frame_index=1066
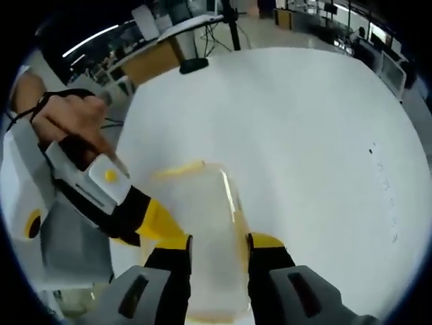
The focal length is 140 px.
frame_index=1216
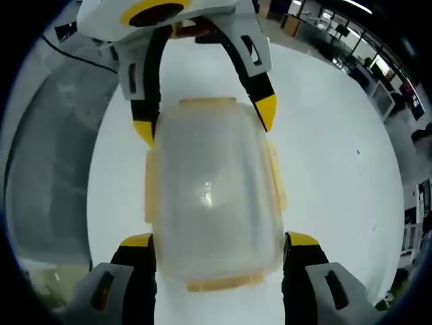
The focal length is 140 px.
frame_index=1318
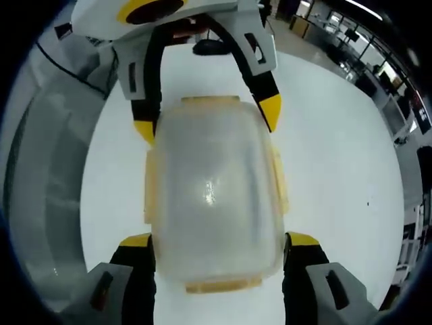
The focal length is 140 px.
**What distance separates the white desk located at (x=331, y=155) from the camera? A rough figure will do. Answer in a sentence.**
Looking through the camera, the white desk located at (x=331, y=155) is about 8 in away.

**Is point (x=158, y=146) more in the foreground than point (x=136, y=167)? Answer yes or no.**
yes

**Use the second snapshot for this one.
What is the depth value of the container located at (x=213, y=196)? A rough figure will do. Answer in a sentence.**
The distance between the lens and the container located at (x=213, y=196) is 5 in.

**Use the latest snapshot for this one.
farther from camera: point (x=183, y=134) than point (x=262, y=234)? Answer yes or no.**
yes

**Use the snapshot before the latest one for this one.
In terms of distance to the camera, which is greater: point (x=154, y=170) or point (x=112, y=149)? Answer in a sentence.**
Out of point (x=154, y=170) and point (x=112, y=149), the one further from the camera is point (x=112, y=149).

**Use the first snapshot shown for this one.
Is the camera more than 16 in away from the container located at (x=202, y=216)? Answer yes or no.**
no

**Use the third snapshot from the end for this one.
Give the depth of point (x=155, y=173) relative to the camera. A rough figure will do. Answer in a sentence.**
Relative to the camera, point (x=155, y=173) sits at a depth of 10 in.

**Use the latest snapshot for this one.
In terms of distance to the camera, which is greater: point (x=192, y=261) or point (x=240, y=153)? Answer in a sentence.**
In terms of distance to the camera, between point (x=192, y=261) and point (x=240, y=153) the larger belongs to point (x=240, y=153).

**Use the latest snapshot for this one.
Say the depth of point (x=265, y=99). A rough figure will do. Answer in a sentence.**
The scene depth at point (x=265, y=99) is 4 in.

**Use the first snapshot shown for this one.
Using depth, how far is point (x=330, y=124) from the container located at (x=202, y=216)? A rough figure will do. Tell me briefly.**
Straight-line distance, point (x=330, y=124) to the container located at (x=202, y=216): 12 in.

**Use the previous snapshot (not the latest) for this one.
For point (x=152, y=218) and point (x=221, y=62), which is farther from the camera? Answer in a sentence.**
Seen from the camera, of point (x=152, y=218) and point (x=221, y=62) the further one is point (x=221, y=62).

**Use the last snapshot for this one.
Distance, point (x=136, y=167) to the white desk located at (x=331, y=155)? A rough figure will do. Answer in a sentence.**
The straight-line distance between point (x=136, y=167) and the white desk located at (x=331, y=155) is 13 in.

